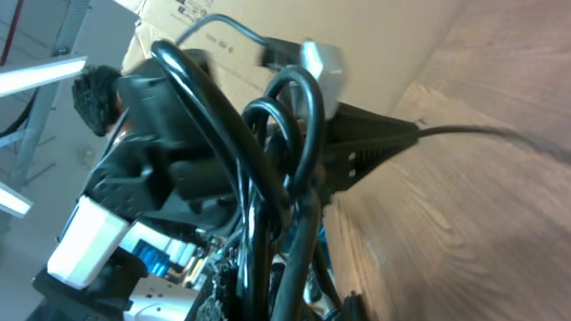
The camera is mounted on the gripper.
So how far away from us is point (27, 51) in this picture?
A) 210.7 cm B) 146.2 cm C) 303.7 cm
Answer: C
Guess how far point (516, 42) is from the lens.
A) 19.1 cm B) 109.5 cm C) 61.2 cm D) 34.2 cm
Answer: C
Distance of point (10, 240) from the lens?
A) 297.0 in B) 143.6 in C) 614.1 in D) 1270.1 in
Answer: B
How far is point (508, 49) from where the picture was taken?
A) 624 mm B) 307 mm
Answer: A
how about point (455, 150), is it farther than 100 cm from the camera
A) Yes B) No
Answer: B
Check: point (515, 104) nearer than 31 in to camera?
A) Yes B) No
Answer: A
